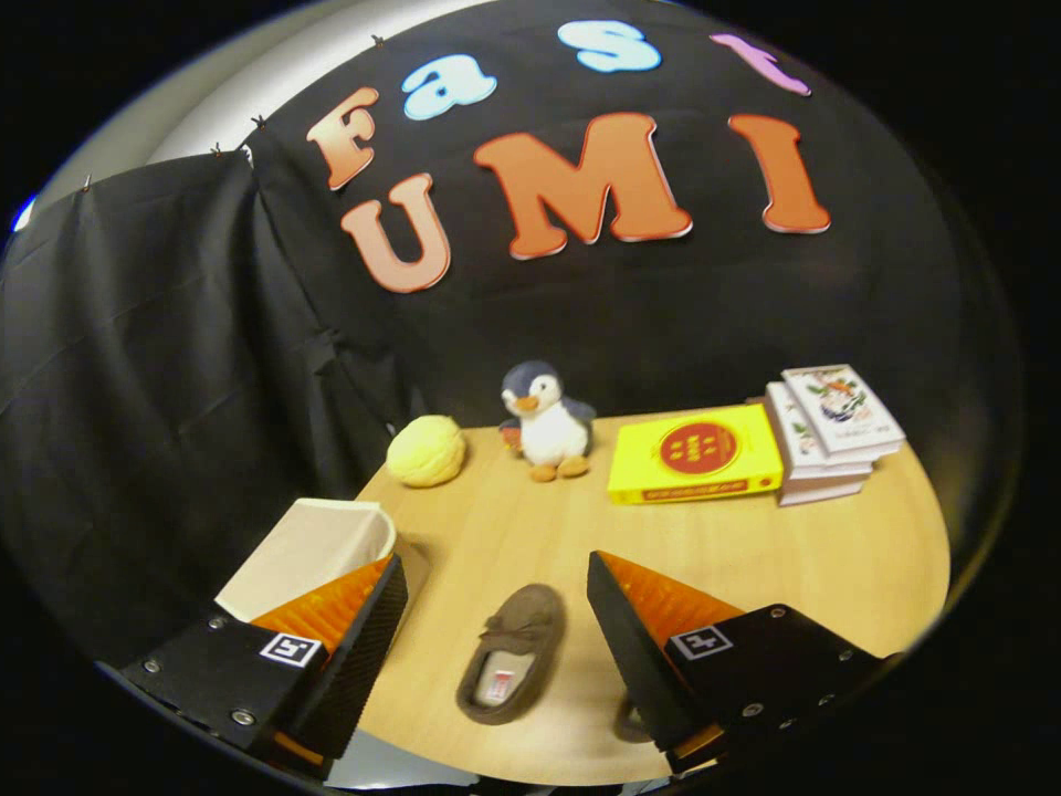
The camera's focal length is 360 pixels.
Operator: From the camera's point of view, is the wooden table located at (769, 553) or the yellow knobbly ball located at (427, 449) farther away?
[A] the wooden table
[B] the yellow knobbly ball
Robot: B
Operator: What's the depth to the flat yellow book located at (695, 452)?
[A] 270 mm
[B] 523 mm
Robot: B
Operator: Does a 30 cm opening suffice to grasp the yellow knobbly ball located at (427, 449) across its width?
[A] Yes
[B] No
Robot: A
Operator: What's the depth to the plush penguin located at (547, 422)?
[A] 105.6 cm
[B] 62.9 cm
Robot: B
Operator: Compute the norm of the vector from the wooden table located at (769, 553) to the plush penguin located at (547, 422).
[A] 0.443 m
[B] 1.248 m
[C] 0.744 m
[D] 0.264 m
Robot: A
